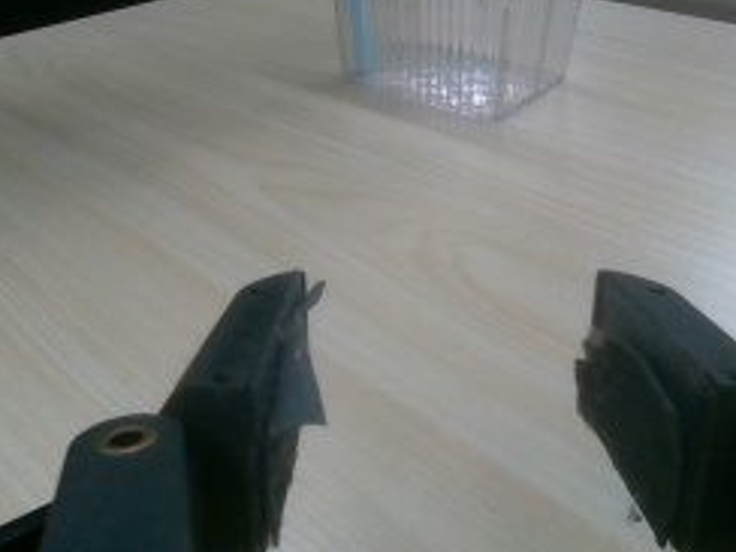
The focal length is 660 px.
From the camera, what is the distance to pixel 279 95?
34.7 cm

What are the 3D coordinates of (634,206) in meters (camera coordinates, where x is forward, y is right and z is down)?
(0.248, 0.103, -0.027)

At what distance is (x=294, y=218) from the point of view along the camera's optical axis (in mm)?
250

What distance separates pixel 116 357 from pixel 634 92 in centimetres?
28.3

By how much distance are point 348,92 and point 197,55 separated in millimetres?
111

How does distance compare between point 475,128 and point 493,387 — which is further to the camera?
point 475,128

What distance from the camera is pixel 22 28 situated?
0.54m

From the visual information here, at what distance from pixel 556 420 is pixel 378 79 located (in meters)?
0.23

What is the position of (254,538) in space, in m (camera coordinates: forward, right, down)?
(0.072, -0.012, 0.029)

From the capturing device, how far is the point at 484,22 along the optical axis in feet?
0.93

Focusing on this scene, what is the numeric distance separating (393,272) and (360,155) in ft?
0.28

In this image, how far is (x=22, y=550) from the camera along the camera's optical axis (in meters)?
0.06

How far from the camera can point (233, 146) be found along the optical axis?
0.990 feet

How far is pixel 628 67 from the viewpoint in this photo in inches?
14.41

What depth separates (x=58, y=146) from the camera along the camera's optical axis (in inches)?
12.09

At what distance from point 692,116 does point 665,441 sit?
0.930 feet

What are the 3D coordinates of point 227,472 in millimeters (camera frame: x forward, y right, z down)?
(70, -15, 21)

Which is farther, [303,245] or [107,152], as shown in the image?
[107,152]

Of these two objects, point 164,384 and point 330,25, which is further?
point 330,25

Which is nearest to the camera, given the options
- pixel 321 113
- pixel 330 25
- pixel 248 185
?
pixel 248 185

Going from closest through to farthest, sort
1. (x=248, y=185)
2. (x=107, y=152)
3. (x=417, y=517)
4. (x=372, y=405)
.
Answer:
(x=417, y=517), (x=372, y=405), (x=248, y=185), (x=107, y=152)

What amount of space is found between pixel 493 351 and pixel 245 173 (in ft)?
0.47

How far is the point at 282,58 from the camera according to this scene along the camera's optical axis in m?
0.39
